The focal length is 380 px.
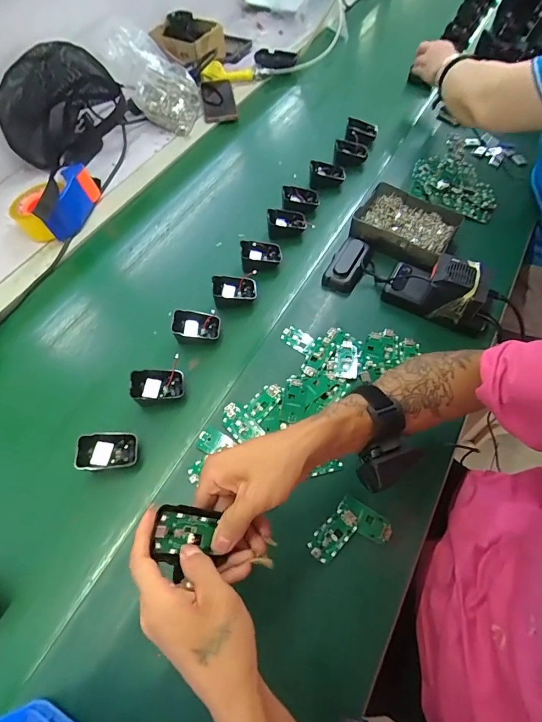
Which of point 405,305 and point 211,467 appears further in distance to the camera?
point 405,305

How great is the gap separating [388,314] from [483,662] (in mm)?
449

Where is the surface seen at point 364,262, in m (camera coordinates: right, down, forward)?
(0.154, -0.162, 0.633)

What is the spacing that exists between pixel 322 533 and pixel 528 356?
28.5 cm

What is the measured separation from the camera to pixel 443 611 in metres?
0.45

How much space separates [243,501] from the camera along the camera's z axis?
1.059 feet

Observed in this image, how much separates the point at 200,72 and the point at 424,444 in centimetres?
105.0

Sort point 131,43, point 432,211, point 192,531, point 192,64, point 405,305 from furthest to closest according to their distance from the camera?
point 192,64
point 131,43
point 432,211
point 405,305
point 192,531

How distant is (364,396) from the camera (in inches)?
14.96

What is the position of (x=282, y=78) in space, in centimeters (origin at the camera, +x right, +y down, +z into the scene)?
(2.9, -74.0, 100.6)

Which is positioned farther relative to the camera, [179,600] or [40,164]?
[40,164]

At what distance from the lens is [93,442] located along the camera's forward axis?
47.7cm

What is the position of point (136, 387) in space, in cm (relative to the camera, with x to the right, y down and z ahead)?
(-17.9, 3.5, 51.0)

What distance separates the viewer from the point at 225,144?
0.94 m

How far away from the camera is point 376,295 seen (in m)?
0.64

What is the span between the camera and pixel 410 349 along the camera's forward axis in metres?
0.57

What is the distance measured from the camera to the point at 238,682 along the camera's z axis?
10.25 inches

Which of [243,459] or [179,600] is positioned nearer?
[179,600]

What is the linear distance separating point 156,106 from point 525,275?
869 mm

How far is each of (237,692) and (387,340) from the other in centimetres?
44.8

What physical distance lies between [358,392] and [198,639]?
0.24 m

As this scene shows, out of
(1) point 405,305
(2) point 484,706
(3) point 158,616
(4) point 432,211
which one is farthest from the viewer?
(4) point 432,211

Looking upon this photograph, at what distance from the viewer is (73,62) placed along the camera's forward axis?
0.77m
